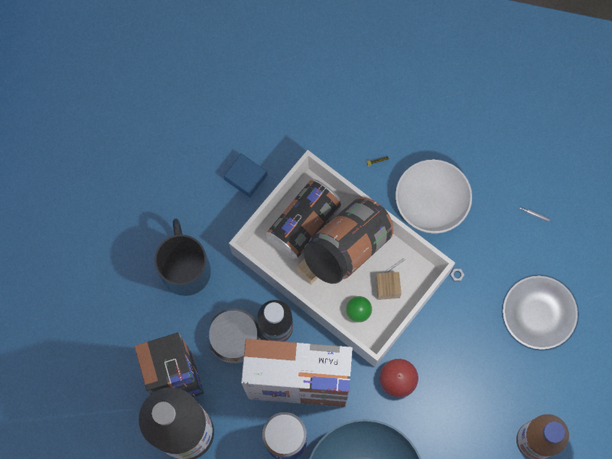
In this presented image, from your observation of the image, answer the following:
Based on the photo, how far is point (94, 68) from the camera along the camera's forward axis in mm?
2082

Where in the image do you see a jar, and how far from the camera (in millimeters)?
(348,240), 1864 millimeters

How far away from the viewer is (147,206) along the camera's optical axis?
202.0 centimetres

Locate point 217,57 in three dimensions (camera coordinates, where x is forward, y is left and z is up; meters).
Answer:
(2.086, 0.152, 0.296)

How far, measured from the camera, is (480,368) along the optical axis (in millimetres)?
1950

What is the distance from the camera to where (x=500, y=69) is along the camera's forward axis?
207.7cm

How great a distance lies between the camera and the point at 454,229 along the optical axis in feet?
6.586

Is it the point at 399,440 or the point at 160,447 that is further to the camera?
the point at 399,440

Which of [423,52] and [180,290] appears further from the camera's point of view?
[423,52]

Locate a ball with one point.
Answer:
[359,309]

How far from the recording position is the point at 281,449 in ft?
5.905

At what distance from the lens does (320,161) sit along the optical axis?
6.430 feet

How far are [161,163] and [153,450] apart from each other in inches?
18.81

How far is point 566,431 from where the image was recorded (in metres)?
1.809

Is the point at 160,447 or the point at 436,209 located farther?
the point at 436,209

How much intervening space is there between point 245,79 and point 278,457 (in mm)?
651

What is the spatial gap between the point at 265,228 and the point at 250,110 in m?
0.210

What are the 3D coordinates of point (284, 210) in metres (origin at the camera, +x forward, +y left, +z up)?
(2.014, 0.036, 0.031)

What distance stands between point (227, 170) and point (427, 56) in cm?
40.0
